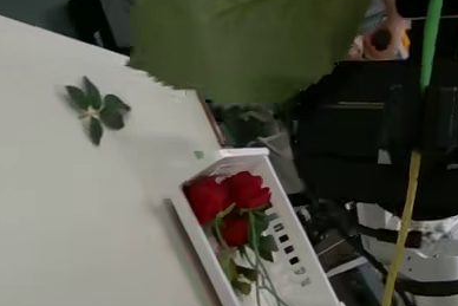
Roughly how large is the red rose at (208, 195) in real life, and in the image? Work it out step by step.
Actual size ~ 6.2 cm
Edges: (201, 180), (218, 214)
Size in the image = sqrt((218 - 201)**2 + (214 - 180)**2) = 38 px
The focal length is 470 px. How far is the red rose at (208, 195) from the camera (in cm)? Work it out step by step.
Depth = focal length * actual size / size in the image = 470 * 6.2 / 38 = 76.7 cm
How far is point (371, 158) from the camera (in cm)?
20.8
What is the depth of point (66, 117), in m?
0.63
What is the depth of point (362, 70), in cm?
20.7
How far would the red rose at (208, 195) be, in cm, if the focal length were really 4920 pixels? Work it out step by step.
Depth = focal length * actual size / size in the image = 4920 * 6.2 / 38 = 802.7 cm
